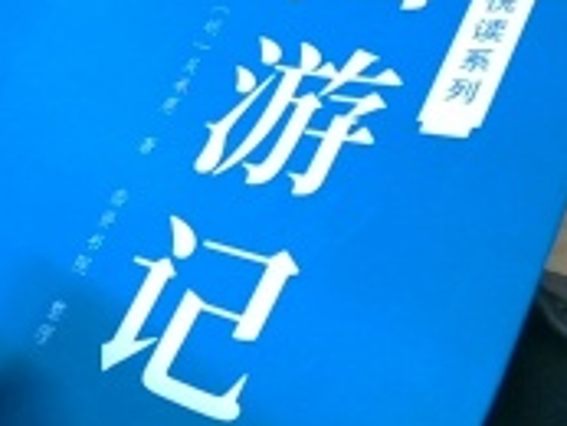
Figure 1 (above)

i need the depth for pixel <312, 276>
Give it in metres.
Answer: 0.097
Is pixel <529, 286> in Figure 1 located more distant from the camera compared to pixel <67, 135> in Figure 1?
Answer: No
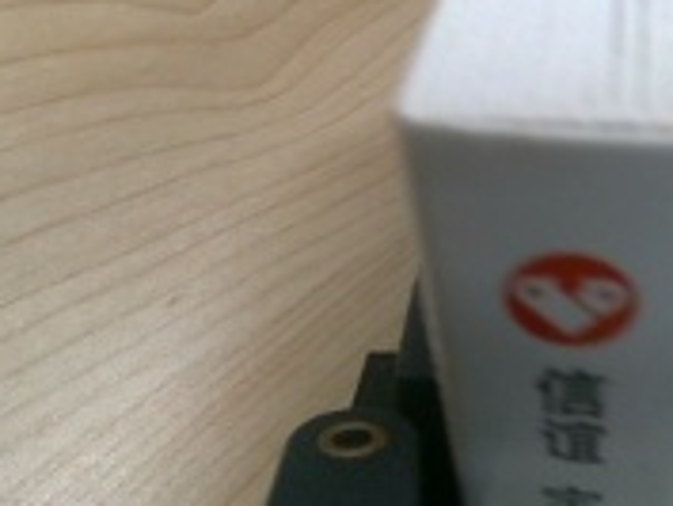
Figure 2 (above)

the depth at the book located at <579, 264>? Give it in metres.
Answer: 0.051
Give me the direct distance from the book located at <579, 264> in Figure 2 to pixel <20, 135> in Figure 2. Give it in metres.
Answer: 0.137
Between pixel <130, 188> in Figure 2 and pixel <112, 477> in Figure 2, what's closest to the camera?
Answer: pixel <112, 477> in Figure 2
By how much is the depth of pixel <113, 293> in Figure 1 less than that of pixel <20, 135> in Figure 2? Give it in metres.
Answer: 0.062
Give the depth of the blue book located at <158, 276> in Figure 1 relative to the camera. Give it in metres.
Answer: 0.102
